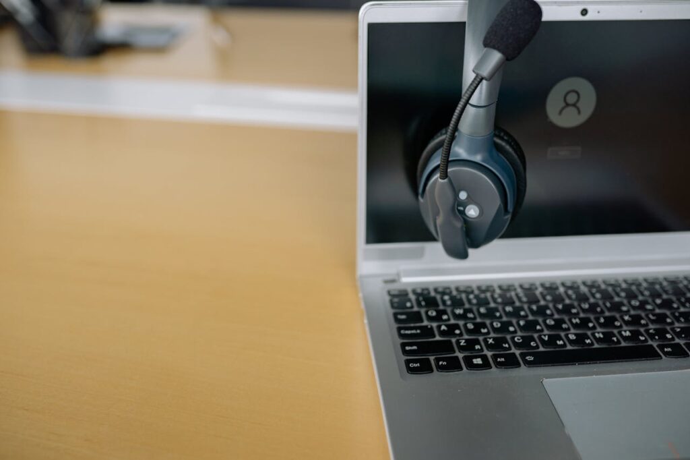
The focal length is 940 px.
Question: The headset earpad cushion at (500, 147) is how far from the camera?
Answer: 66.1 cm

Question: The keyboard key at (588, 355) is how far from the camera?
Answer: 63.3 cm

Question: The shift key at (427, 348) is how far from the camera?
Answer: 63.6 cm

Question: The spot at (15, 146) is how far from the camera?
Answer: 91.9 cm

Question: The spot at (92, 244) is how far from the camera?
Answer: 76.5 cm

